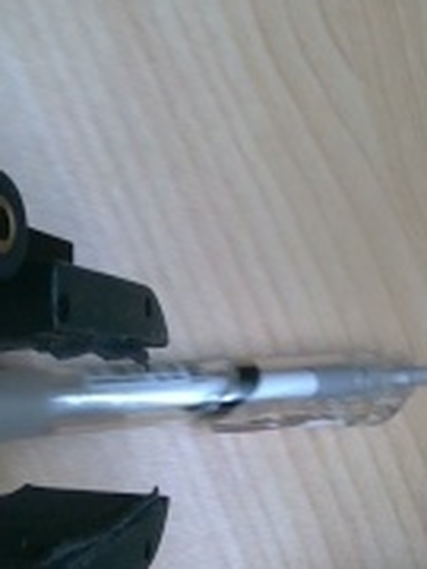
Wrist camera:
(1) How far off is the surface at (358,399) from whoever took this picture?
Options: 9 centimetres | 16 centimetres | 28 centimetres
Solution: 16 centimetres
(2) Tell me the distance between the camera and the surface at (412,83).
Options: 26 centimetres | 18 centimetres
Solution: 18 centimetres
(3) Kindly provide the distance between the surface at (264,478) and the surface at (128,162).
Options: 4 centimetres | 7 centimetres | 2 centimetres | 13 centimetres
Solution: 7 centimetres
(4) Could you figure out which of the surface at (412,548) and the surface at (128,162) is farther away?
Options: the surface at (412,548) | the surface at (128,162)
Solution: the surface at (412,548)
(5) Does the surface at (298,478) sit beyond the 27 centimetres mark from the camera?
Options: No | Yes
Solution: No
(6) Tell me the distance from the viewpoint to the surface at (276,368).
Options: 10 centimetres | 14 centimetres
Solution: 14 centimetres
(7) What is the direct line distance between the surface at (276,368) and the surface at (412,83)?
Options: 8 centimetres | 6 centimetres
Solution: 8 centimetres
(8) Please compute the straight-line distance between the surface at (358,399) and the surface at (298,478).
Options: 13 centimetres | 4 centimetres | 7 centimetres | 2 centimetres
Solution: 2 centimetres
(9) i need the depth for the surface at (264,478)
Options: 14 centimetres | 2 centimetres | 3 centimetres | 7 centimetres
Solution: 14 centimetres
